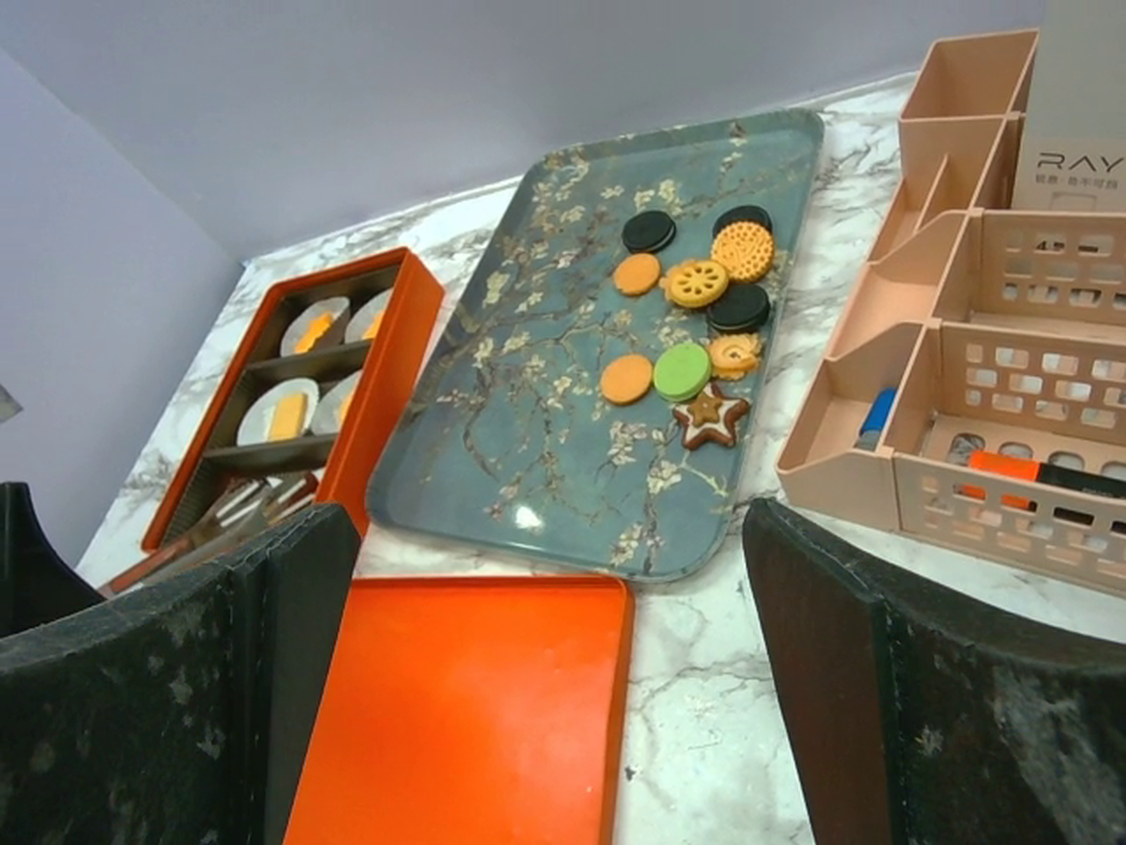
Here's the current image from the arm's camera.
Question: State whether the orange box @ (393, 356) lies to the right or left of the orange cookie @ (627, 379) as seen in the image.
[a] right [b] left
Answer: [b] left

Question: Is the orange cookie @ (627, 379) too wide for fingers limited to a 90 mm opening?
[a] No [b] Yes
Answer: [a] No

